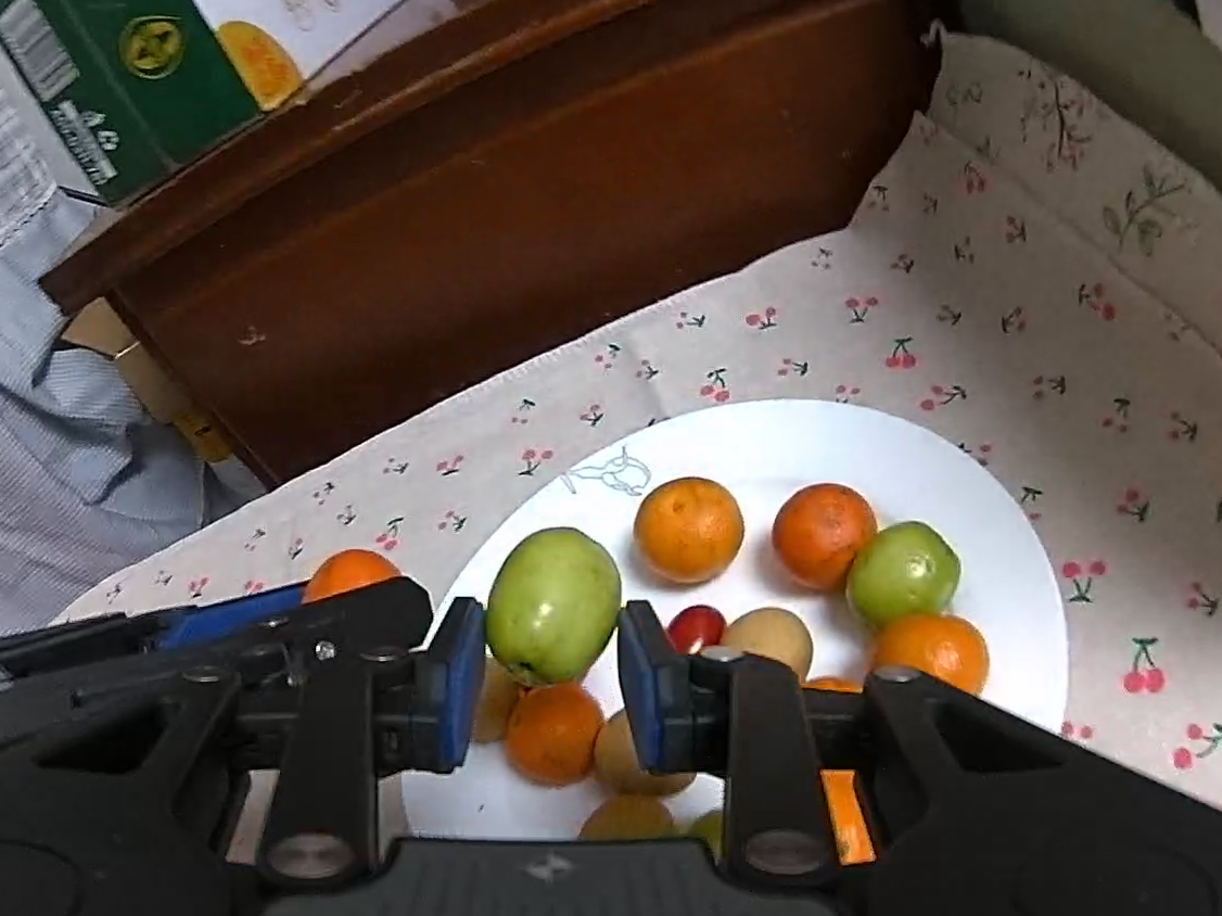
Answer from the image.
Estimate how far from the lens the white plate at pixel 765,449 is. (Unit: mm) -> Around 275 mm.
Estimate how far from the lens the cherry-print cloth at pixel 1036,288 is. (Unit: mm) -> Around 254 mm.
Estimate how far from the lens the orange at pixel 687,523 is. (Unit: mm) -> Around 244 mm.
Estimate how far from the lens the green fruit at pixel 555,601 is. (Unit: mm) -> Around 142 mm.
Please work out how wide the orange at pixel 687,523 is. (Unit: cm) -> Around 3 cm, I'd say.
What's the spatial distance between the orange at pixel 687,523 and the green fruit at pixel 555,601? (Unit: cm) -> My estimate is 11 cm.
